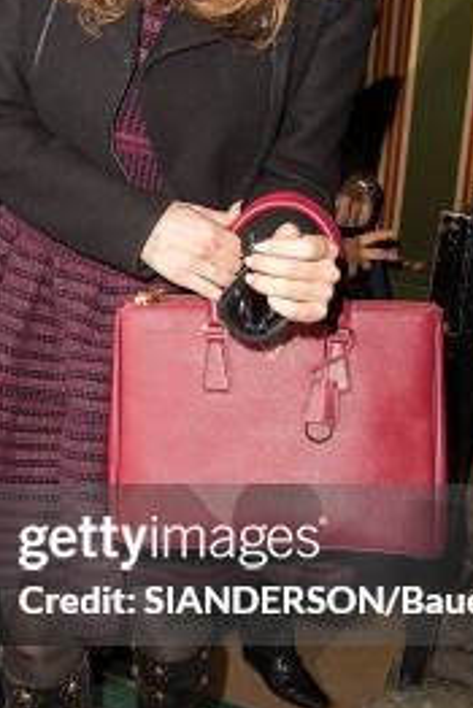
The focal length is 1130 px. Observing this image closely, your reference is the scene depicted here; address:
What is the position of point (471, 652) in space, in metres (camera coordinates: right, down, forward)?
(0.54, 0.69, 2.75)

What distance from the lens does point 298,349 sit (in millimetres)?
1851

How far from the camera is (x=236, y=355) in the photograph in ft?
6.06

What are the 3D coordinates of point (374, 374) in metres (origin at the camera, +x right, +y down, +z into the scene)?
(0.22, 0.03, 1.87)

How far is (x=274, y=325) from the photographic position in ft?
5.88

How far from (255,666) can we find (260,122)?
1.85 meters

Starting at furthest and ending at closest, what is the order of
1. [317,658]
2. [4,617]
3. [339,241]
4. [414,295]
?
1. [414,295]
2. [317,658]
3. [4,617]
4. [339,241]

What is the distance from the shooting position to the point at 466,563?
3827 millimetres

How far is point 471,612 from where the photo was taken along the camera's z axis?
2.95 m

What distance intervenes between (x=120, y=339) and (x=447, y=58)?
4791mm

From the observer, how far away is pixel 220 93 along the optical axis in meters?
1.85

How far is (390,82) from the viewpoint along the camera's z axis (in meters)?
5.31

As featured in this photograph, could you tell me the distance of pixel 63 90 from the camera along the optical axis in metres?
1.87

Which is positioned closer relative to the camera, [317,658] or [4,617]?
[4,617]

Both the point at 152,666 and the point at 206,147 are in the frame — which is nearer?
the point at 206,147

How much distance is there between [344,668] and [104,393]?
1712 mm

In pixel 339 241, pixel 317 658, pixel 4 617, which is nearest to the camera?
pixel 339 241

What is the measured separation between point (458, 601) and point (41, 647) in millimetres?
1155

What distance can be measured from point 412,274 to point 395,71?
1.12m

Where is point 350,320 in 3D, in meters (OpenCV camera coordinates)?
(0.18, -0.06, 1.85)

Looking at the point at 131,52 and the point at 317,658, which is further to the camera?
the point at 317,658

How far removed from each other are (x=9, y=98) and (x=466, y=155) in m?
4.60

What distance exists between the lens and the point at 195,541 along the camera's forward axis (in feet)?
6.44
